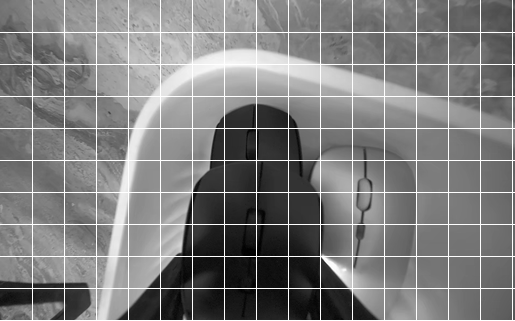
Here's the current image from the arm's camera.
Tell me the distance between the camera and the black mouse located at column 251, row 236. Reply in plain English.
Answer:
That's 6.9 centimetres.
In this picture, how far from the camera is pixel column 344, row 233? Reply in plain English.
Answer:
Depth: 10.3 centimetres.
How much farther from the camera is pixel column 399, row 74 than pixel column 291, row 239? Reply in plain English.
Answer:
About 4.2 centimetres.
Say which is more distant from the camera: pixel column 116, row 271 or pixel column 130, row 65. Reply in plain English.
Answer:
pixel column 130, row 65
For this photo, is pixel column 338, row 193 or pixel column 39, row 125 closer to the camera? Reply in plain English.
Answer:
That's pixel column 338, row 193.
